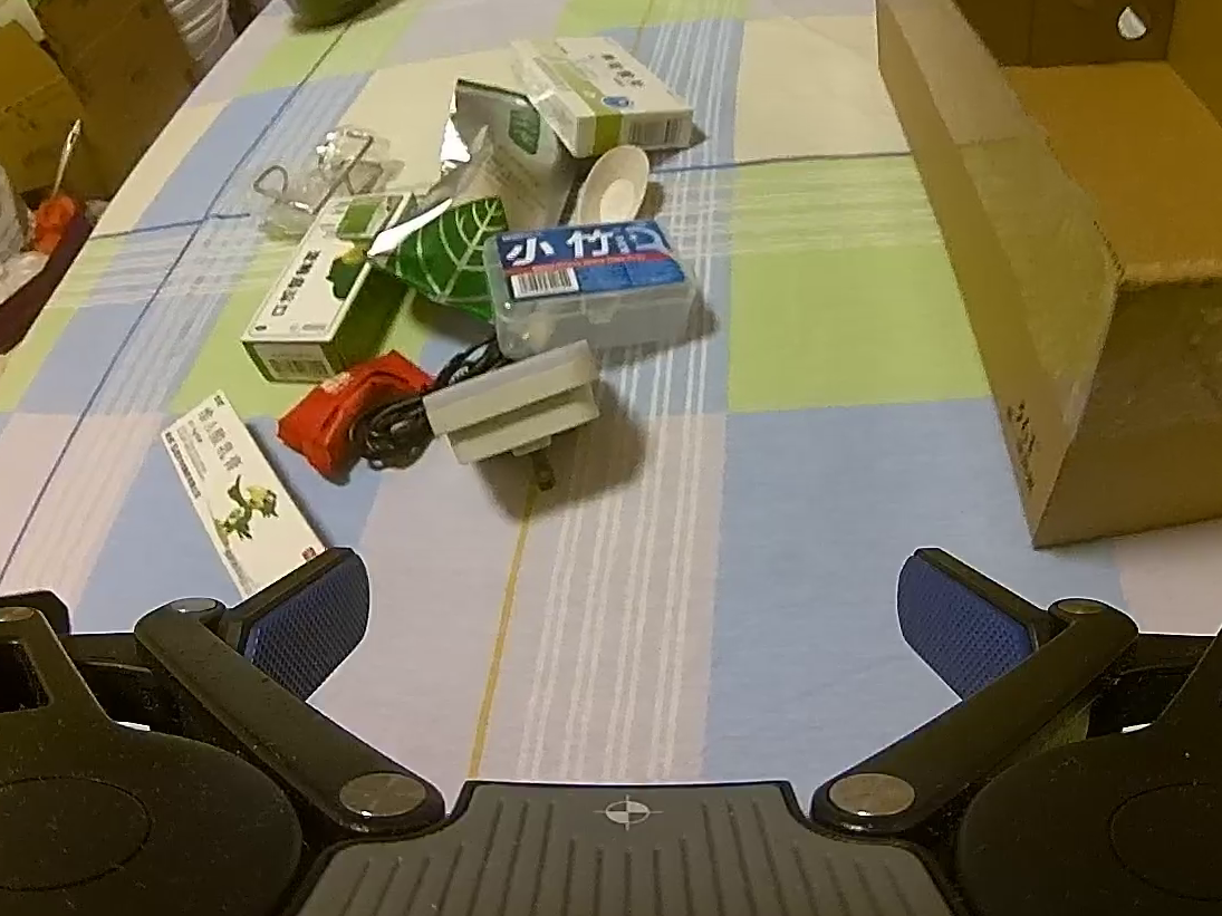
[INFO] the blue label measured length (inches): 2.9
[INFO] the open brown cardboard box range from camera (inches): 14.2
